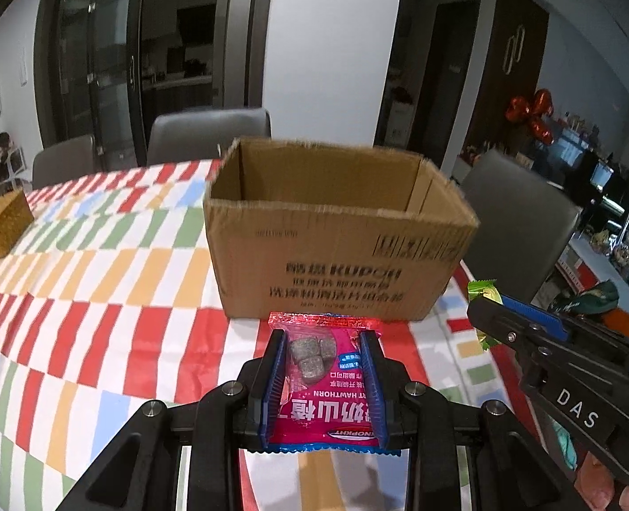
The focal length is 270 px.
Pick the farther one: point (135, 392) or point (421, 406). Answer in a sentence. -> Comparing point (135, 392) with point (421, 406), the object at greater depth is point (135, 392).
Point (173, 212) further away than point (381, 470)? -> Yes.
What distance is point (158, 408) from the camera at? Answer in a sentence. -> Point (158, 408) has a depth from the camera of 6.6 centimeters.
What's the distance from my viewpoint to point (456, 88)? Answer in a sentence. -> The camera is separated from point (456, 88) by 210.4 centimeters.
